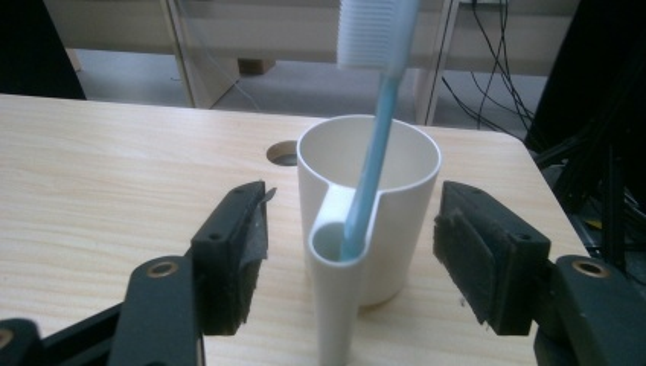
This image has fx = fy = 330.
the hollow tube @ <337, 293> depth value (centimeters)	12.9
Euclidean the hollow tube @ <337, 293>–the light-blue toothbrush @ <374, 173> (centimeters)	5.3
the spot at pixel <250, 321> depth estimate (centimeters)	20.6
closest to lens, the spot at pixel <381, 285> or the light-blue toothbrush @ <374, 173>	light-blue toothbrush @ <374, 173>
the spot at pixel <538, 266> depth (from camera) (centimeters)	6.8
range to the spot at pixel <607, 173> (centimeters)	98.0
